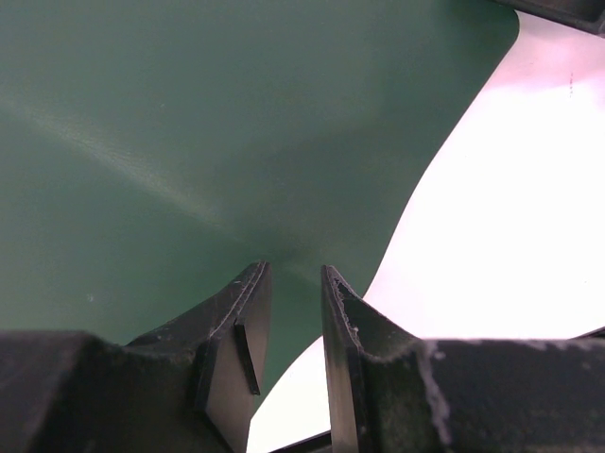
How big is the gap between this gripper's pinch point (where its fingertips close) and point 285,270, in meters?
0.107

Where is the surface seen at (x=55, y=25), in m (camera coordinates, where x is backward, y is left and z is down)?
(-0.206, 0.143, -0.116)

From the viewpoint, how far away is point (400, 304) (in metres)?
0.278

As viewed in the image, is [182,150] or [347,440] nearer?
[347,440]

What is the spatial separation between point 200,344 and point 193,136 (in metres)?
0.179

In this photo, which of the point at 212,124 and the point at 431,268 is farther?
the point at 431,268

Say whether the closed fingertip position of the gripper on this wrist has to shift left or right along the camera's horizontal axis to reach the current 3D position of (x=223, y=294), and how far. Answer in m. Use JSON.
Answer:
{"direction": "left", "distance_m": 0.019}

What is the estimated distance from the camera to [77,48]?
0.209 metres

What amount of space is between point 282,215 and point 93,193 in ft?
0.383

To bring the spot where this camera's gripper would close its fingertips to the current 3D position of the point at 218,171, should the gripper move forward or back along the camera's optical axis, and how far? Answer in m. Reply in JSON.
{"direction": "forward", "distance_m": 0.080}

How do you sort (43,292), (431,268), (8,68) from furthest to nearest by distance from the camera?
(431,268), (43,292), (8,68)

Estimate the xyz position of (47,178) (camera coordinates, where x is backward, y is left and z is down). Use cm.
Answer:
(-21.7, 15.5, -3.1)

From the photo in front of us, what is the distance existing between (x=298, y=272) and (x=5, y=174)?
188 millimetres

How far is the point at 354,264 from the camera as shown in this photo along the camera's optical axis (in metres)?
0.262

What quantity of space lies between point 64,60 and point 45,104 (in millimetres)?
27

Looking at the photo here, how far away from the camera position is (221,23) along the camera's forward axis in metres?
0.214

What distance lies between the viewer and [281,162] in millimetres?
234

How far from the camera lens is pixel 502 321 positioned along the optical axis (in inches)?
11.88

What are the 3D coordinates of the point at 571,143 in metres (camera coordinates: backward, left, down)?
(-0.274, -0.198, -0.065)

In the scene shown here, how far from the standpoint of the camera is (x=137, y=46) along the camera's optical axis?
21.2 centimetres

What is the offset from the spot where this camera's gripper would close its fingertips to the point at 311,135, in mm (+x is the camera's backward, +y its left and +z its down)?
(-84, -7, -76)

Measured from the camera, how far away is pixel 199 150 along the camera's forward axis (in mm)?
224

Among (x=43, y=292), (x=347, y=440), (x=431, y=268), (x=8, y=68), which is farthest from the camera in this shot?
(x=431, y=268)

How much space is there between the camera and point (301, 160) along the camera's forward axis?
0.776 ft

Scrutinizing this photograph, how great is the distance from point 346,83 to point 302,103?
3.1 cm

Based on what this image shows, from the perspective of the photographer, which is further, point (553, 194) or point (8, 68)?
point (553, 194)

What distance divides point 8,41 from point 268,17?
14.8cm
